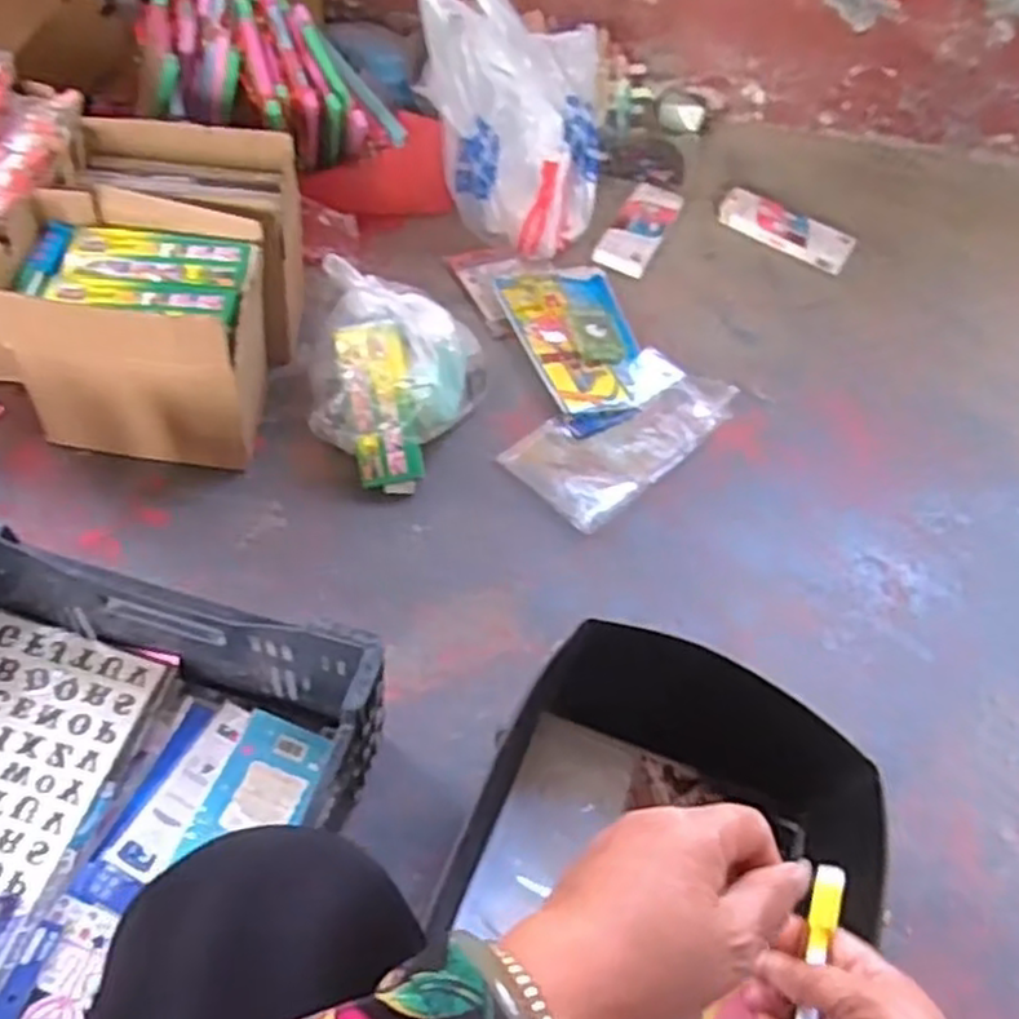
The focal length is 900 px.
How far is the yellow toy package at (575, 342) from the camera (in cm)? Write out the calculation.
Edges: (541, 268), (612, 412)
Actual size ~ 21.9 cm
Size in the image = sqrt((612 - 541)**2 + (412 - 268)**2) = 161 px
Depth = focal length * actual size / size in the image = 900 * 21.9 / 161 = 122.4 cm
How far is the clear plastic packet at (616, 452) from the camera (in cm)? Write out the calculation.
Edges: (555, 513), (723, 382)
Actual size ~ 27.1 cm
Size in the image = sqrt((723 - 555)**2 + (513 - 382)**2) = 213 px
Depth = focal length * actual size / size in the image = 900 * 27.1 / 213 = 114.5 cm
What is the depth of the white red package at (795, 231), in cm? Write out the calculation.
Edges: (720, 201), (848, 258)
Actual size ~ 22.8 cm
Size in the image = sqrt((848 - 720)**2 + (258 - 201)**2) = 140 px
Depth = focal length * actual size / size in the image = 900 * 22.8 / 140 = 146.6 cm
